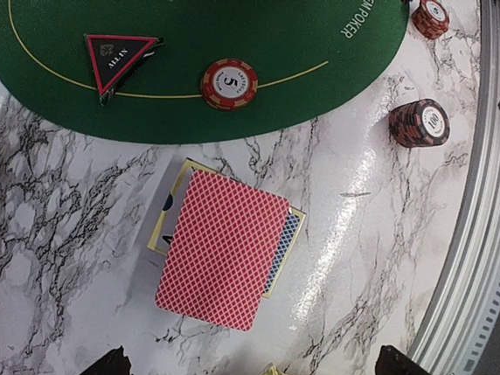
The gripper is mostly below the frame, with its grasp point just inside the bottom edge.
What's the straight-line gap from fingertip to the red-backed card deck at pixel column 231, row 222?
(A) 98 millimeters
(B) 201 millimeters
(C) 140 millimeters
Answer: A
How far am I from the red-edged triangle marker, measured at the fingertips?
(A) 139 millimeters
(B) 223 millimeters
Answer: B
